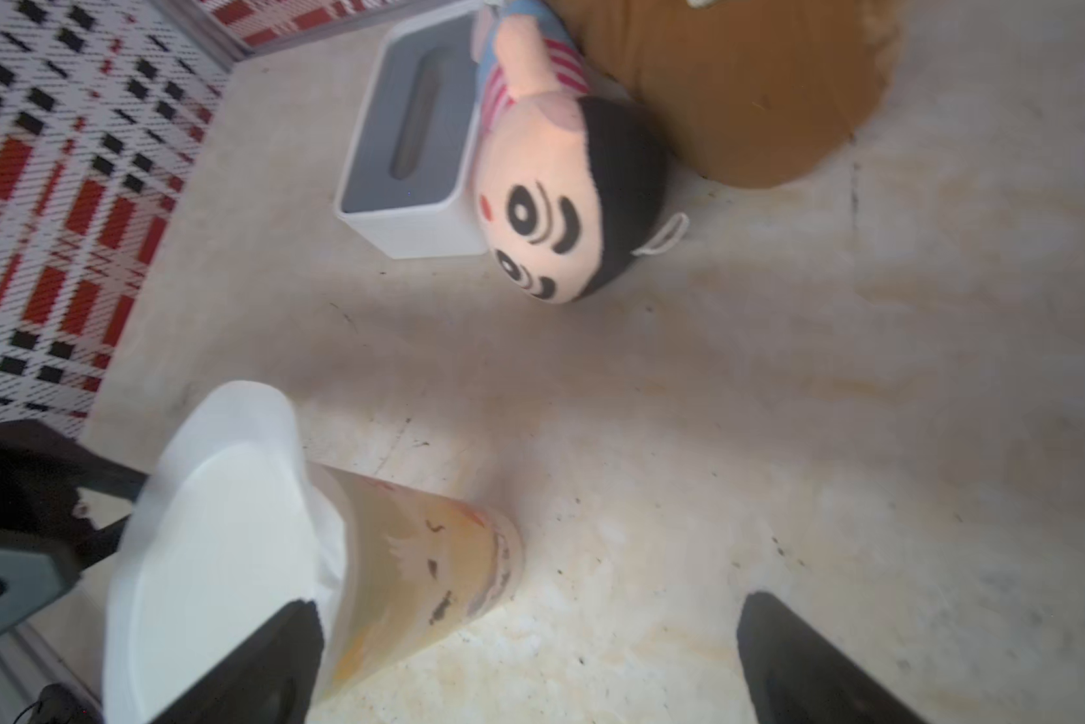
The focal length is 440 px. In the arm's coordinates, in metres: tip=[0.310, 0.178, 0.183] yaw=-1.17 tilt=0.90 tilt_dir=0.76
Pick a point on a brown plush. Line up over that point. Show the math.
Brown plush: at (761, 79)
Spot straight below the gripper: (652, 591)
Error right in the image ≈ 0.083 m
Error up in the image ≈ 0.214 m
Image right, in the arm's axes = (cos(yaw), sin(yaw)) = (cos(-1.17), sin(-1.17)) = (0.390, -0.921)
Image up, in the arm's axes = (-sin(yaw), cos(yaw)) = (0.921, 0.390)
Move = error right × image right + error up × image up = 0.083 × (0.390, -0.921) + 0.214 × (0.921, 0.390) = (0.229, 0.007) m
Goal = tip + move = (0.310, 0.178) + (0.229, 0.007) = (0.539, 0.185) m
Length of the move = √(0.229² + 0.007²) = 0.229 m
Lined up before the move (within 0.02 m)? 0.229 ≥ 0.02, so no
